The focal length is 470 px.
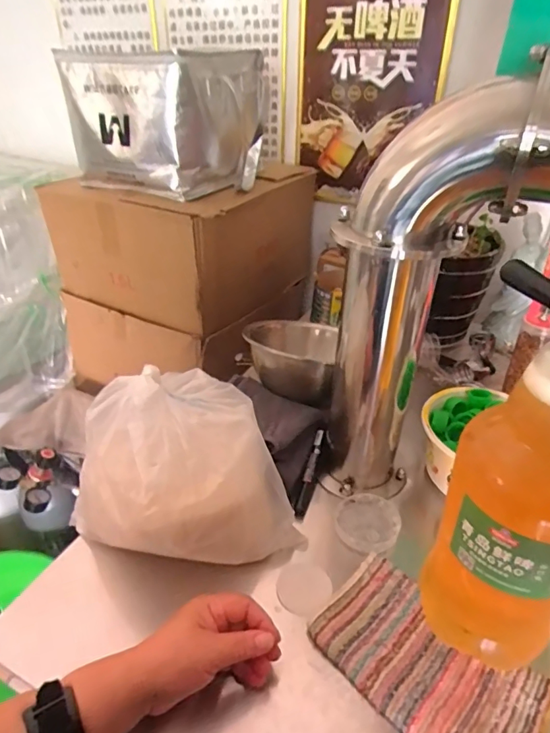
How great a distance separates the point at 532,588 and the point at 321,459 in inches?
14.39

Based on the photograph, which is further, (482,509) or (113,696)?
(113,696)

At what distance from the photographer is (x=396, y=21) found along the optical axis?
3.212 feet

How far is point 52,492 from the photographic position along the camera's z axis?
112.3cm

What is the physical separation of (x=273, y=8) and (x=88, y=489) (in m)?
1.114

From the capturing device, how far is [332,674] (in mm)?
460

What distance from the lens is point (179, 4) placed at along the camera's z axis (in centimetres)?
107.0

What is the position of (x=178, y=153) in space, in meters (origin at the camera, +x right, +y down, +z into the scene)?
(-0.177, -0.392, 0.856)

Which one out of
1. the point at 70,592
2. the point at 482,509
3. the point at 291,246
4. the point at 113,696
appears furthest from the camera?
the point at 291,246

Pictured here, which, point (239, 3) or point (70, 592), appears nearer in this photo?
point (70, 592)

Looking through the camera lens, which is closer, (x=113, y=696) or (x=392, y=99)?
(x=113, y=696)

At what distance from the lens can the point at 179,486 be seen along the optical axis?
468mm

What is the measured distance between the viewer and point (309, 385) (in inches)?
28.64

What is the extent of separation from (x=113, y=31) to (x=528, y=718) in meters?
1.835

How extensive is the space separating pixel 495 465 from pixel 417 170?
0.277 meters

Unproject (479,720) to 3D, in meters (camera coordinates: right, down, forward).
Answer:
(0.184, 0.319, 0.420)

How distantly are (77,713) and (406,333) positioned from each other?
0.473 meters

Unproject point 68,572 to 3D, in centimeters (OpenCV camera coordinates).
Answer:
(-23.9, 23.9, 54.1)

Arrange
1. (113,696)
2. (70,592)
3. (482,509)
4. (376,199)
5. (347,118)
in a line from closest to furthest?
(482,509) < (113,696) < (376,199) < (70,592) < (347,118)

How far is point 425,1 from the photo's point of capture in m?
0.946

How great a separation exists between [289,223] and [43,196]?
0.590m

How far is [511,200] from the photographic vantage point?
0.395 meters

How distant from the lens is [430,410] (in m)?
0.667
